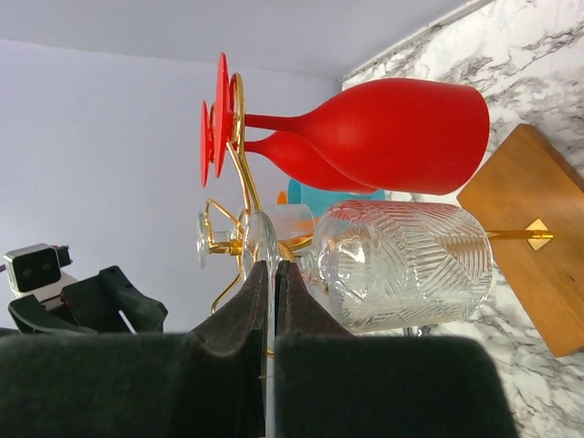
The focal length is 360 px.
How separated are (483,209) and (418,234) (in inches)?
12.59

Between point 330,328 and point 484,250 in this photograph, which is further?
point 484,250

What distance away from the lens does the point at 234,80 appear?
0.195 meters

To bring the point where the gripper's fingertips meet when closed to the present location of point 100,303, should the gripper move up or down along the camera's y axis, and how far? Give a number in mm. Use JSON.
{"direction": "down", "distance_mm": 71}

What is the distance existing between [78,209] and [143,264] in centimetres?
17.9

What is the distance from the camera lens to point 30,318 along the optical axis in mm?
325

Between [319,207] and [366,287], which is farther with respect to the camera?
[319,207]

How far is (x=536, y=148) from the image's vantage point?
364 mm

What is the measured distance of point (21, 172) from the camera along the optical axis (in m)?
0.721

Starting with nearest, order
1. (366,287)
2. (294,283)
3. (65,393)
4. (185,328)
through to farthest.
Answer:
(65,393), (294,283), (366,287), (185,328)

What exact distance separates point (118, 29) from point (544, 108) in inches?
26.89

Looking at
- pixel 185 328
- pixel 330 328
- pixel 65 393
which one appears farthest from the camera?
pixel 185 328

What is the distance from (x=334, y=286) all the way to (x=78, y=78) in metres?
0.806

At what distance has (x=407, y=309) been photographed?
0.156 meters

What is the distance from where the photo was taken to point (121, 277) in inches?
16.11

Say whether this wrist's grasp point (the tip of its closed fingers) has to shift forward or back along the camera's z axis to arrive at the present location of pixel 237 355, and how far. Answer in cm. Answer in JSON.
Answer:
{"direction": "back", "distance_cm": 9.8}

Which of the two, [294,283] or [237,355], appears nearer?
[237,355]

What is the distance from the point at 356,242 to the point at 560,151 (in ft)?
1.081

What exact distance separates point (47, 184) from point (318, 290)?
0.789m

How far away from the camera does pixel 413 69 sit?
58.9 cm

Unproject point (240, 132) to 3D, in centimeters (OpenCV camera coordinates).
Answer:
(-2.8, -4.6, 18.6)

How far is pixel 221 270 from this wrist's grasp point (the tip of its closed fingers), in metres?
0.753

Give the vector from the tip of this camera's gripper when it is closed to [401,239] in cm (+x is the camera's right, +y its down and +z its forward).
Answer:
(5.2, -1.2, 0.6)

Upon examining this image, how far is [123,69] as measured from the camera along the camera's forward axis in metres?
0.752

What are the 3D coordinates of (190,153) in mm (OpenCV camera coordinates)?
(-239, -155, 816)

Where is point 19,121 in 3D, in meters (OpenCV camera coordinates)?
(-0.553, -0.200, 0.709)

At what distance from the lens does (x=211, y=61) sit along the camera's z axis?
2.615 ft
